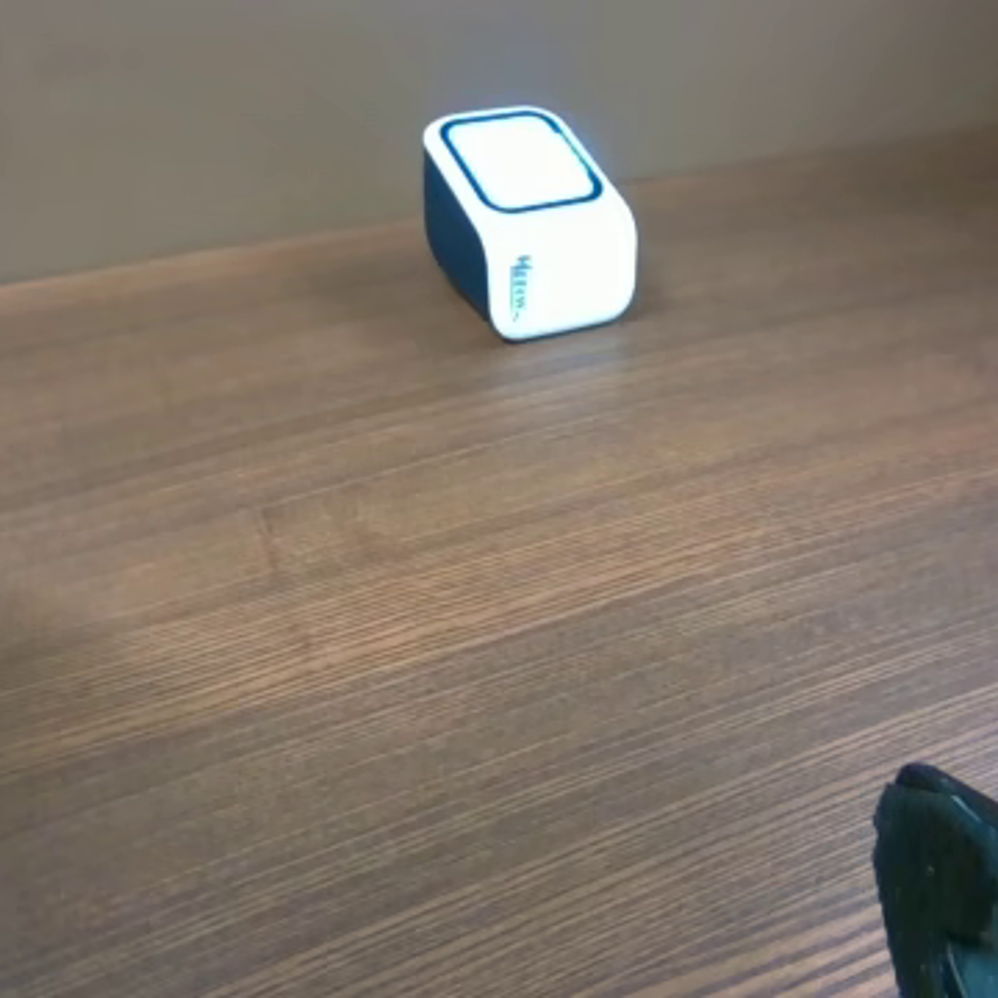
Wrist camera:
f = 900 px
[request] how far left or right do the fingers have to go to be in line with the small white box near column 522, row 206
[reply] Relative to the jaws, the side-to-side position of the small white box is 5.3 cm right.
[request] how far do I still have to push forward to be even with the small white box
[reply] Counting only the direction the gripper points, the small white box is ahead of the jaw tips by 41.6 cm.
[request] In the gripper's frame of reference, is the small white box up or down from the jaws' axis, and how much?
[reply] In the tool frame, the up-or-down offset from the tool line to the small white box is 0.4 cm up.
